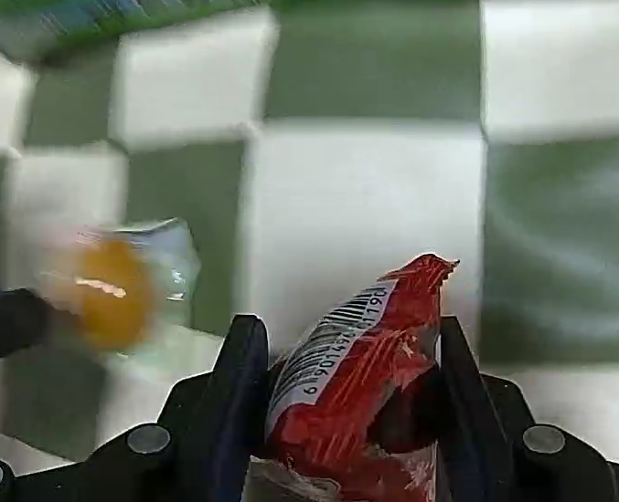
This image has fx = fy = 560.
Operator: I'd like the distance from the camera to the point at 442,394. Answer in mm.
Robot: It's roughly 97 mm from the lens.
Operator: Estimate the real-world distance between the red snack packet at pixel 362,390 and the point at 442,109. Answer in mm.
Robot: That's roughly 120 mm.
